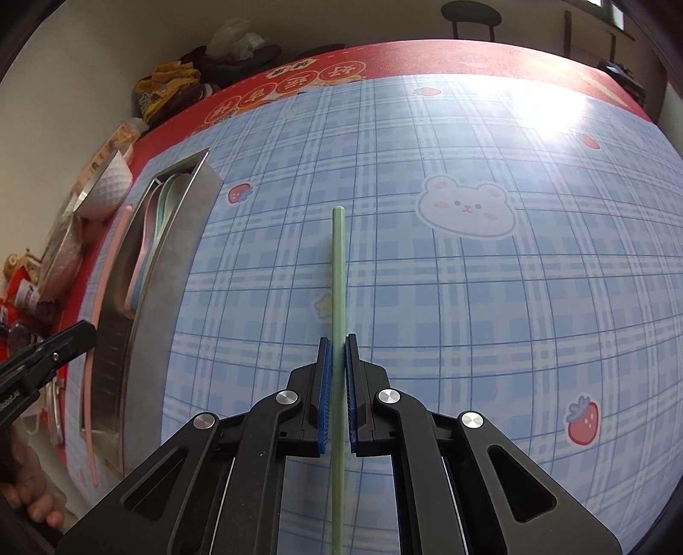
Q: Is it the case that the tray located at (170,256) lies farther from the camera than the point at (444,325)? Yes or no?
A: Yes
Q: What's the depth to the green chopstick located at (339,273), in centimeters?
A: It's 14.3 centimeters away.
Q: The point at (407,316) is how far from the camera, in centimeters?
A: Close to 13.3 centimeters.
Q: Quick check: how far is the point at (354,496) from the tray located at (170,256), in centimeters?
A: About 20.0 centimeters apart.
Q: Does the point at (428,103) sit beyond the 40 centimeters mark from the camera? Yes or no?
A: No
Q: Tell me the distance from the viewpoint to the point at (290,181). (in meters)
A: 0.204 meters.
